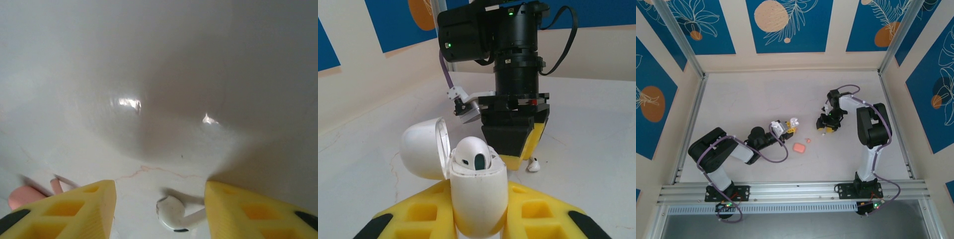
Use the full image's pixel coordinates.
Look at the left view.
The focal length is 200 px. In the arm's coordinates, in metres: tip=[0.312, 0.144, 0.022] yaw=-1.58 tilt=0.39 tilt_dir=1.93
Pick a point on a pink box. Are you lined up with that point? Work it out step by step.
Pink box: pixel (22, 196)
Going straight down, the gripper lands at: (165, 177)
Gap right in the image ≈ -0.130 m
Gap up in the image ≈ -0.074 m
Image right, in the arm's axes = (cos(yaw), sin(yaw)) = (cos(-1.58), sin(-1.58)) = (-0.009, -1.000)
Image up, in the arm's axes = (-sin(yaw), cos(yaw)) = (1.000, -0.009)
Move = gap right * image right + gap up * image up = -0.130 * (-0.009, -1.000) + (-0.074) * (1.000, -0.009) = (-0.073, 0.131) m
New position = tip + move = (0.312, 0.144) + (-0.073, 0.131) = (0.239, 0.275) m
Length of the move = sqrt((-0.073)^2 + 0.131^2) = 0.150 m
Lined up (within 0.02 m)? 0.150 >= 0.02, so no
